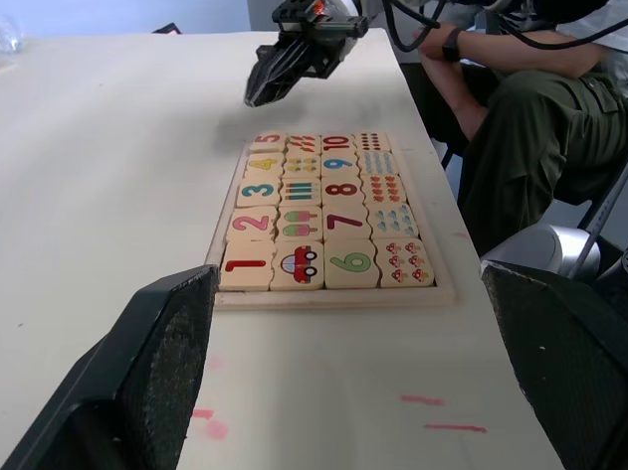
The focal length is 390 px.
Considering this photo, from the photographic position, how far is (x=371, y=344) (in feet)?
0.593

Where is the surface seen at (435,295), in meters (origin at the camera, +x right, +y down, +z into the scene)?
(0.063, 0.031, 0.202)

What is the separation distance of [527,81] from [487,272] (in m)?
0.843

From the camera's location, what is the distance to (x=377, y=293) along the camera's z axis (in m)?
0.203

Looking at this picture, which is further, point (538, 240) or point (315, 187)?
point (538, 240)

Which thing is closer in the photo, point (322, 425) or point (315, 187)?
point (322, 425)

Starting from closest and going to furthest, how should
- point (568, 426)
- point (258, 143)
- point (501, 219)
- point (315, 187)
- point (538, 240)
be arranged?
point (568, 426) → point (315, 187) → point (258, 143) → point (538, 240) → point (501, 219)

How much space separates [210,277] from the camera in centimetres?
9.5

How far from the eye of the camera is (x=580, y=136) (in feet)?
2.701

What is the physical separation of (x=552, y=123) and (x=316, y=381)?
0.834m

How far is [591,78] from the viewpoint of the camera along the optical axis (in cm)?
83.0

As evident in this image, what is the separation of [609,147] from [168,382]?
1.073 meters

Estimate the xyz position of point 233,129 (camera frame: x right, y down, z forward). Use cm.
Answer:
(-7.7, -10.1, 37.4)

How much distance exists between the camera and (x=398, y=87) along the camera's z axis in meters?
0.449

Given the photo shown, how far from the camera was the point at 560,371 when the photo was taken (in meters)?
0.071

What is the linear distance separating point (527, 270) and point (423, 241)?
0.147 metres

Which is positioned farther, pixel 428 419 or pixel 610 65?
pixel 610 65

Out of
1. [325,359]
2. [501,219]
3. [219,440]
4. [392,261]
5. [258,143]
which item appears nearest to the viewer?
[219,440]

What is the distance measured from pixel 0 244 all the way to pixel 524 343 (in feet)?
0.969

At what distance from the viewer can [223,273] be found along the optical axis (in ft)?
0.706

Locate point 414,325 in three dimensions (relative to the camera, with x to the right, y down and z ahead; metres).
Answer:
(0.048, 0.044, 0.188)

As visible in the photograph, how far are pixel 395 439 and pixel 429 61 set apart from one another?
962 mm

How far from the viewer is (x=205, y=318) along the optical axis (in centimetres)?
9.1
